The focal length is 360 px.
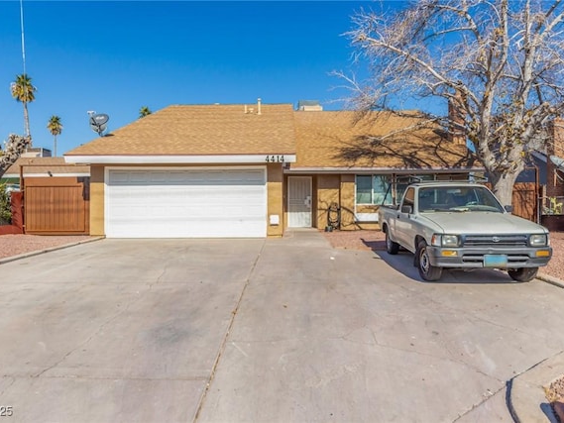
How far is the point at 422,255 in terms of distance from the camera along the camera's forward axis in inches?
268

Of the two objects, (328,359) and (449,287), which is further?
(449,287)

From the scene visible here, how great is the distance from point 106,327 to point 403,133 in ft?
52.8

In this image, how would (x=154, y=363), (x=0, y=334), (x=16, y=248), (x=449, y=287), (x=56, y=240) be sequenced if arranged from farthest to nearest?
(x=56, y=240) > (x=16, y=248) > (x=449, y=287) > (x=0, y=334) > (x=154, y=363)

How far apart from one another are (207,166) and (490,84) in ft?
30.3

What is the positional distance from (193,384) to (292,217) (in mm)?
13220

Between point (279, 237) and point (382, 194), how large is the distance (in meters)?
5.55

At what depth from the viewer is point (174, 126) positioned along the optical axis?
14.9m

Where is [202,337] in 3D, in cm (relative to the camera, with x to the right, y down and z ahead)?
(-93, 147, 421)

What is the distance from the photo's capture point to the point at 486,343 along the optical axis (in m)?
4.11

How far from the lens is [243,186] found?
1257 centimetres

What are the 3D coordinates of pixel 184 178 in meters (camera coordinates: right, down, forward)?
(-3.41, -1.14, 12.57)

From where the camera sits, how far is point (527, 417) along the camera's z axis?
9.20 feet

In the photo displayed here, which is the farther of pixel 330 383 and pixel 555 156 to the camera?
pixel 555 156

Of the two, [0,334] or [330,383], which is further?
[0,334]

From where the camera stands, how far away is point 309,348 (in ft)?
13.0

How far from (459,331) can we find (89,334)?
14.6 feet

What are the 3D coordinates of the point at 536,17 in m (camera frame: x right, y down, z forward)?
(7.26, -5.54, 10.48)

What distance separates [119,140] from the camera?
43.3ft

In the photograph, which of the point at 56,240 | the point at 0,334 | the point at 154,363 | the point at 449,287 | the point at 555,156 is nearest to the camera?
the point at 154,363

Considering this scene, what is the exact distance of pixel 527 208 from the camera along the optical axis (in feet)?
48.3

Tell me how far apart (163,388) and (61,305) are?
120 inches

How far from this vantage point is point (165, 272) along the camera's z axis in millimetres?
7328
